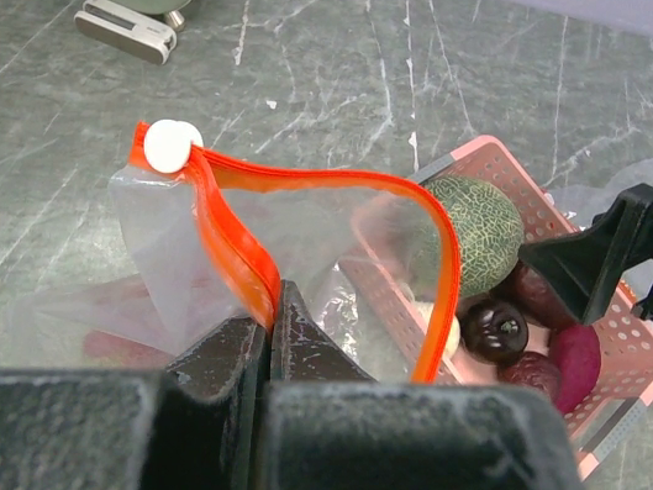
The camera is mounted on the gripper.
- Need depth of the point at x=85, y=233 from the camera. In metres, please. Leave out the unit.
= 0.449
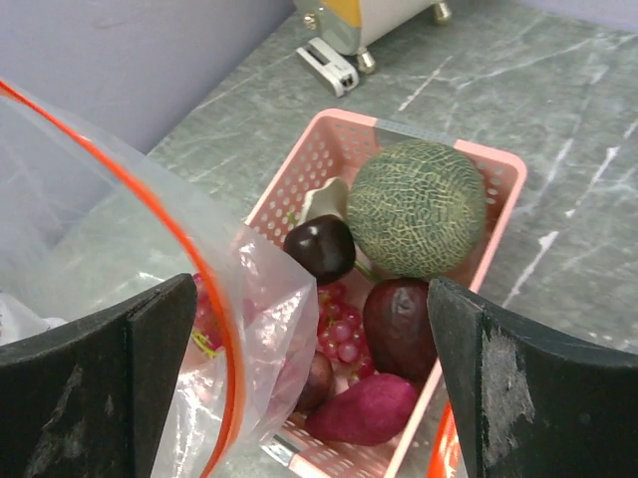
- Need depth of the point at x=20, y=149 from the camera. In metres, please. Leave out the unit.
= 0.482
